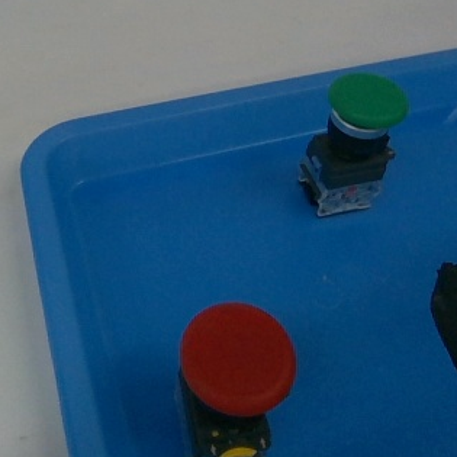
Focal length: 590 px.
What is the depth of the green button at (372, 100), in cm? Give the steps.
Real span ≈ 3.7 cm
Edge pixels: (330, 100), (406, 100)
Span in pixels = 406 − 330 = 76 px
Distance = focal length × real span / span in pixels = 590 × 3.7 / 76 = 28.7 cm
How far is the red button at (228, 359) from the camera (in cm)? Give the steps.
Real span ≈ 3.7 cm
Edge pixels: (180, 359), (295, 359)
Span in pixels = 295 − 180 = 115 px
Distance = focal length × real span / span in pixels = 590 × 3.7 / 115 = 19.0 cm
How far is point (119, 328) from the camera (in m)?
0.28
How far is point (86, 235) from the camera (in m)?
0.32
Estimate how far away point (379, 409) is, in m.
0.25
